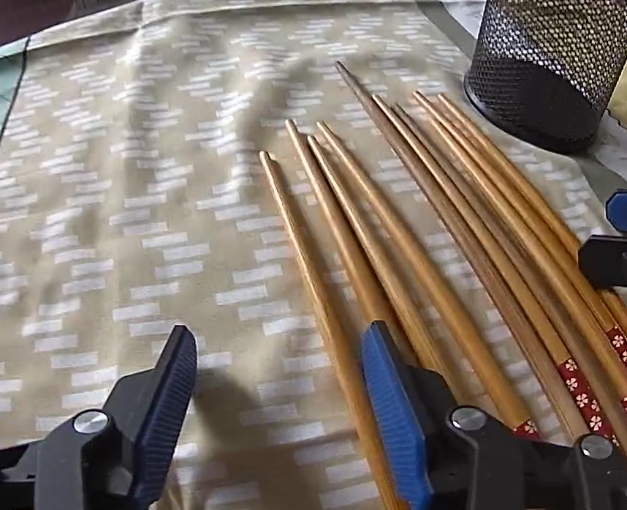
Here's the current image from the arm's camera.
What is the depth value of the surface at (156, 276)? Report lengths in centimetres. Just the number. 14.4
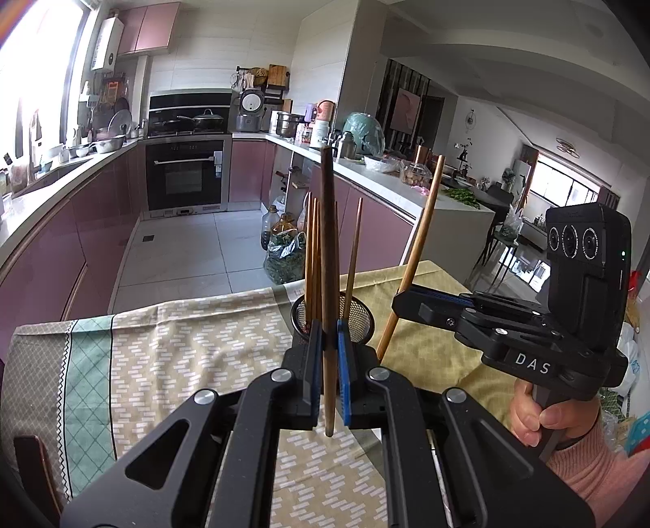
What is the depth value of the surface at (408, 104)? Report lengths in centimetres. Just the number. 314.0
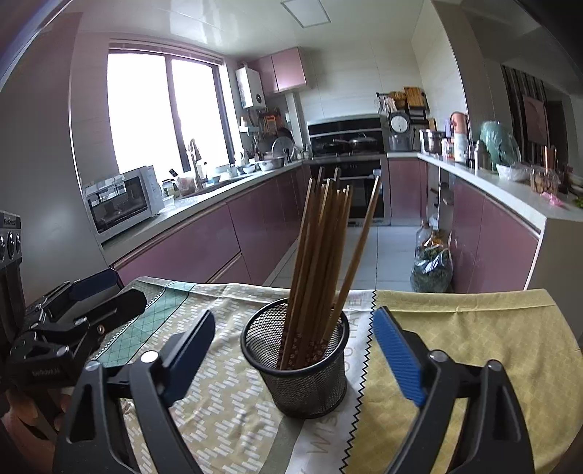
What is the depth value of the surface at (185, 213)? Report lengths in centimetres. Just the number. 89.7
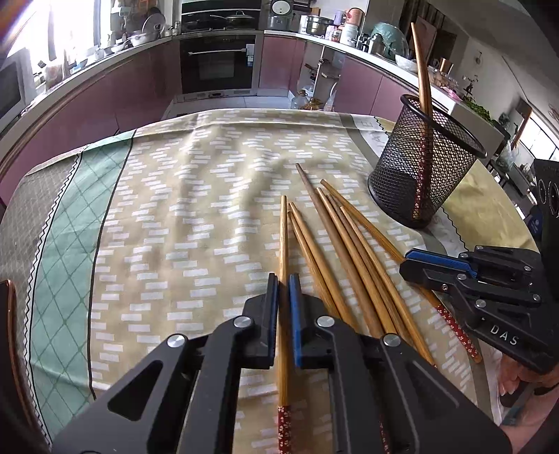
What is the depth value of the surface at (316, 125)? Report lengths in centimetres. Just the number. 25.1
